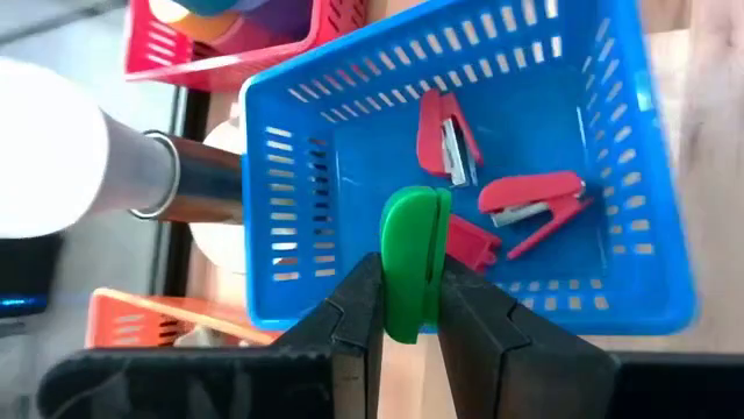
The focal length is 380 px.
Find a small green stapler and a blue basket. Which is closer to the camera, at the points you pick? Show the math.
Small green stapler: pixel (414, 250), depth ~ 8.9 cm
Blue basket: pixel (605, 297), depth ~ 11.7 cm
Compare the depths: 8.9 < 11.7
Answer: small green stapler
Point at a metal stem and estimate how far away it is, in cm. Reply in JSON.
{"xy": [200, 180], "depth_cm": 16.8}
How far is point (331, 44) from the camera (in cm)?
14.9
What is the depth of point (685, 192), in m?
0.14
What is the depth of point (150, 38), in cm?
23.4
